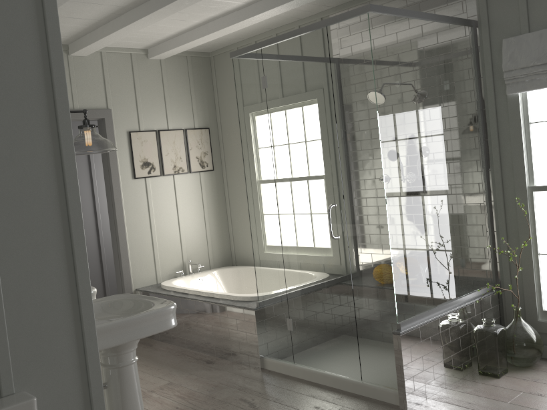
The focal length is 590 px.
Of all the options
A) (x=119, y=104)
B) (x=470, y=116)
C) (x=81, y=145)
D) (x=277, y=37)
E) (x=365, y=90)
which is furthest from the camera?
(x=119, y=104)

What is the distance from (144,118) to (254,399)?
3.03 metres

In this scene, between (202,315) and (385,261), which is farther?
(202,315)

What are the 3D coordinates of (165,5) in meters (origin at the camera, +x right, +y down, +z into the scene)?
(-0.75, -1.40, 4.05)

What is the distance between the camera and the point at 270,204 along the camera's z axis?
13.8 feet

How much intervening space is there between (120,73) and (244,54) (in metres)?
1.83

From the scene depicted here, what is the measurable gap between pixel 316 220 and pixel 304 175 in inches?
12.2

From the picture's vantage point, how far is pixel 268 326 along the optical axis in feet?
14.4

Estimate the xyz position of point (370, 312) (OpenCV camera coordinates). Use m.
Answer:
(0.59, 0.66, 3.71)

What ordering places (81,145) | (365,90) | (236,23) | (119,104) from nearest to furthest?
1. (81,145)
2. (365,90)
3. (236,23)
4. (119,104)

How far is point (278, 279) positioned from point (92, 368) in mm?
2113

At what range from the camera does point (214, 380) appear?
4254 mm

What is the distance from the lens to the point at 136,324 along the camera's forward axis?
2602mm

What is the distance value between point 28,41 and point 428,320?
277 cm

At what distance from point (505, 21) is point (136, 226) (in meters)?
3.54

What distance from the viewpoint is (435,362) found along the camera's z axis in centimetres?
375

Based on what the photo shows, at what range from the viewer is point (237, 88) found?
170 inches

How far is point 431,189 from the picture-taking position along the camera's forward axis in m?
3.86

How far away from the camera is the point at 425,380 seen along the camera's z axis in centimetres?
367

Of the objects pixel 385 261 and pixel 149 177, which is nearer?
pixel 385 261

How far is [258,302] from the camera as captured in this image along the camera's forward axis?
443 centimetres

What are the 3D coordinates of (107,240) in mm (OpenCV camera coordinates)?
(-1952, 423, 6823)

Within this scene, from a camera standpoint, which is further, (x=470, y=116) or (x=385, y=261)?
(x=470, y=116)
